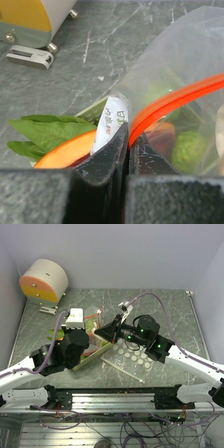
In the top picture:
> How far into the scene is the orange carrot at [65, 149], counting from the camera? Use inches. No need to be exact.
About 14 in.
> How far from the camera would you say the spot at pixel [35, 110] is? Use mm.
Depth: 550 mm.
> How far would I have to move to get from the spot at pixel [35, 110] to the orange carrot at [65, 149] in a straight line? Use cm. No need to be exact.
22 cm or so.
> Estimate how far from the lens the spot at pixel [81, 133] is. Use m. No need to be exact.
The spot at pixel [81, 133] sits about 0.40 m away.
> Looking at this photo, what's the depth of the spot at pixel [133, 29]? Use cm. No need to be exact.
Roughly 63 cm.
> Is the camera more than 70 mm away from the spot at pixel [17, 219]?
No.
